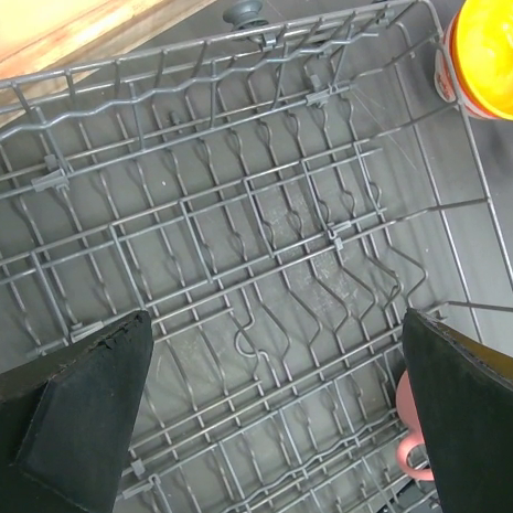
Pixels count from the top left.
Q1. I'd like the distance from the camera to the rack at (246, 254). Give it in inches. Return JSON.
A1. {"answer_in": 14.9}

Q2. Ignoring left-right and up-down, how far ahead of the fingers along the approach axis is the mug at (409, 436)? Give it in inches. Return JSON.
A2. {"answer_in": 2.2}

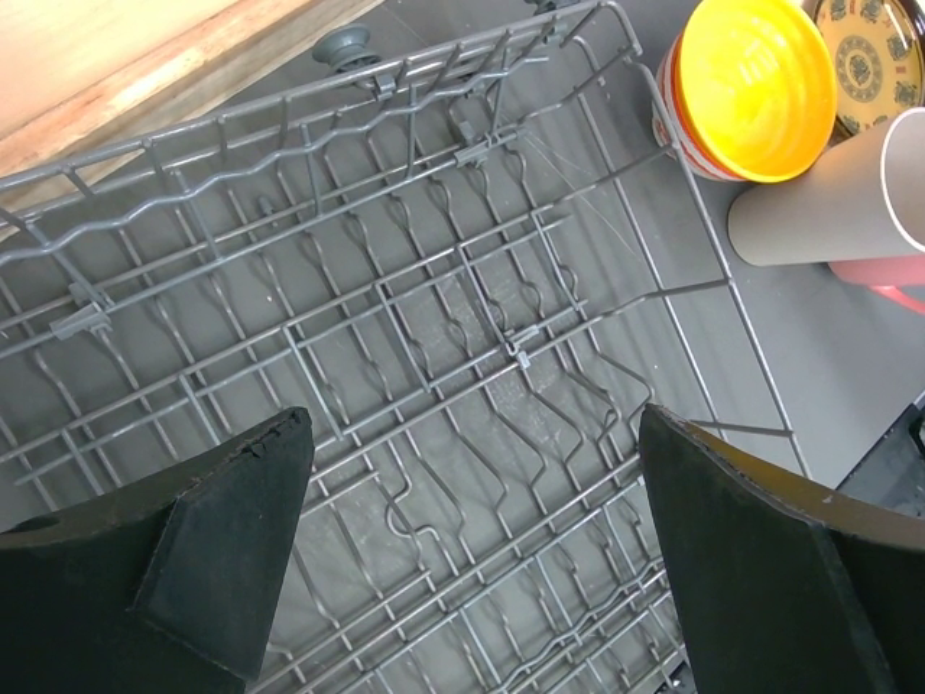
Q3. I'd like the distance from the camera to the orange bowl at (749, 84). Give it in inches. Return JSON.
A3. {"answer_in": 15.2}

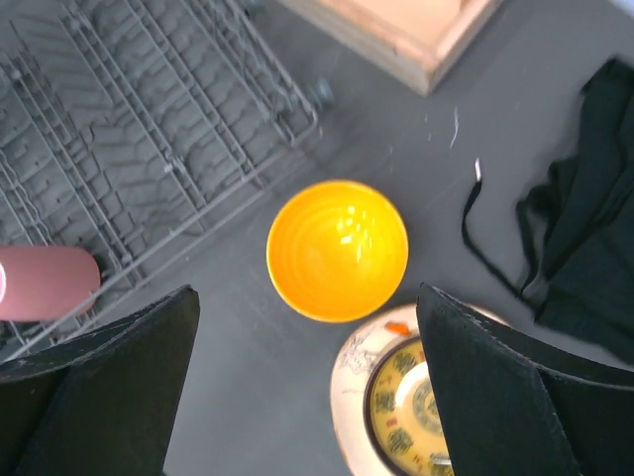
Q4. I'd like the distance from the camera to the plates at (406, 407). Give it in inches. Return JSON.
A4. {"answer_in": 14.9}

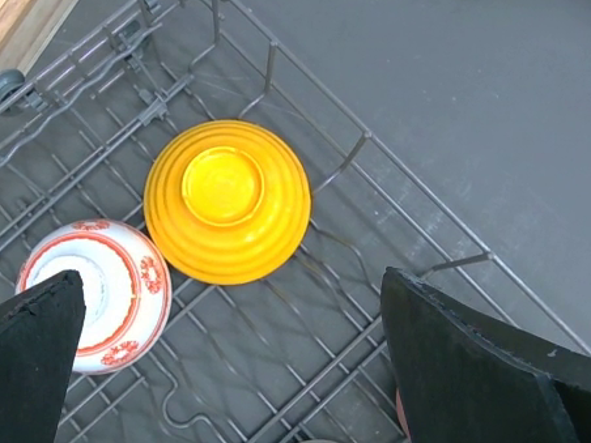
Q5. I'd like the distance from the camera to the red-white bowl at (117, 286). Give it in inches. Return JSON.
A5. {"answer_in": 13.1}

